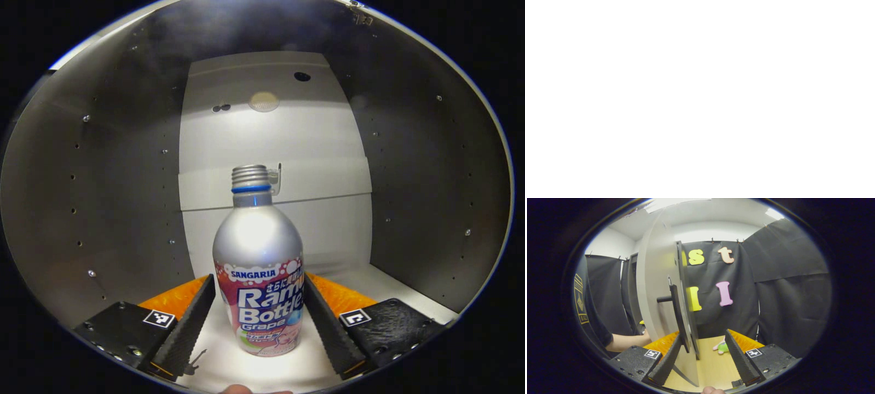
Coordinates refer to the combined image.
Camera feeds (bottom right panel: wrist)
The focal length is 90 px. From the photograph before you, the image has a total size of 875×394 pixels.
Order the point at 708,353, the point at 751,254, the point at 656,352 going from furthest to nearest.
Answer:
the point at 751,254 > the point at 708,353 > the point at 656,352

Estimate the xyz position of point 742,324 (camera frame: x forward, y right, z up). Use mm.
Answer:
(1005, 516, -376)

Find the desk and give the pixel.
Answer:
[712, 367]

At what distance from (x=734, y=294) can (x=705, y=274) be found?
0.470 m

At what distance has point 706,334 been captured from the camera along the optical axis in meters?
1.048

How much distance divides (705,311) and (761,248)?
1114 millimetres

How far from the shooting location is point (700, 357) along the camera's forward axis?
56.4cm

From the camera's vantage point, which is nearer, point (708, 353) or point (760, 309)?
point (708, 353)

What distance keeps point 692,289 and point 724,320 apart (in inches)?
22.85

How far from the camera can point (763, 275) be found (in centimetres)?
80.0

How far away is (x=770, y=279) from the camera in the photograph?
708 mm

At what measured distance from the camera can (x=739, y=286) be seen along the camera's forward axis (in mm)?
1032

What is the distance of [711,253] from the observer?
108.2cm

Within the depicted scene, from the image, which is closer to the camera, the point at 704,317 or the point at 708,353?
the point at 708,353

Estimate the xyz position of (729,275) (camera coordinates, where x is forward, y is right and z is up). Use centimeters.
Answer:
(104.4, 34.2, 32.8)

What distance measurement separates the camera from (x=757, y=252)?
0.778m

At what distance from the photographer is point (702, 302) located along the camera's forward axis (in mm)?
1064

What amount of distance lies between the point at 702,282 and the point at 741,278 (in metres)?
0.504
